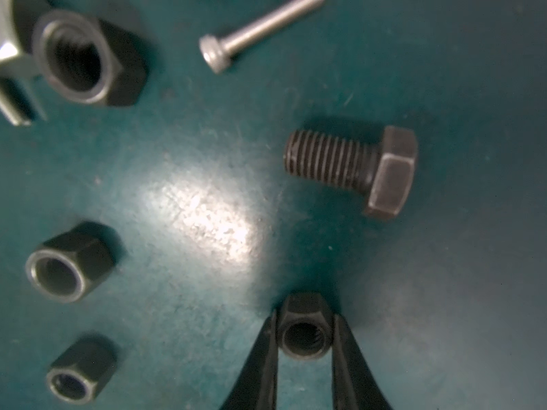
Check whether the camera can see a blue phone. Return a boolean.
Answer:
False
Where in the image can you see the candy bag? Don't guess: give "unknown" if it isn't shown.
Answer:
unknown
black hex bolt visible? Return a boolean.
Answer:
True
